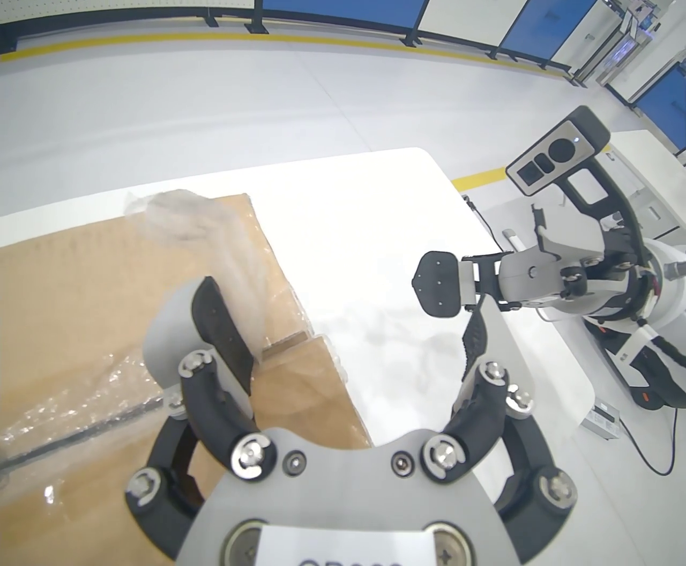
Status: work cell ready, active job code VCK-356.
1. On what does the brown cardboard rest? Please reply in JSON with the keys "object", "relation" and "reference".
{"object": "brown cardboard", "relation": "on", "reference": "white table"}
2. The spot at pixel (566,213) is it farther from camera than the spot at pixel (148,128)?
No.
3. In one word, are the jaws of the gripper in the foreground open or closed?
Open
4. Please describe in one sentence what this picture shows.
A robotic gripper is held above a white table bearing brown cardboard and clear plastic wrapping, with a second robotic arm visible to the right.
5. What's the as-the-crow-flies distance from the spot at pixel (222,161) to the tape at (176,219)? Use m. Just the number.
1.234
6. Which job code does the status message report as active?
The active job code is VCK-356.
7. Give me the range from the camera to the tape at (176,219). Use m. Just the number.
0.162
